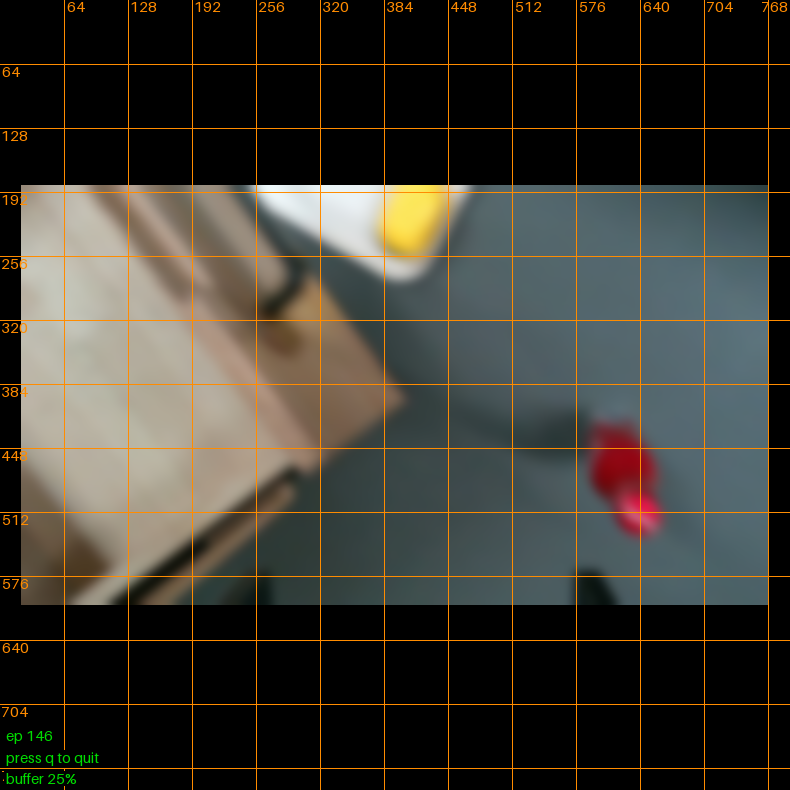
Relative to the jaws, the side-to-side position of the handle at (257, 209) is 3.0 inches to the left.
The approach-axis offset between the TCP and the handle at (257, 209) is 3.5 inches.
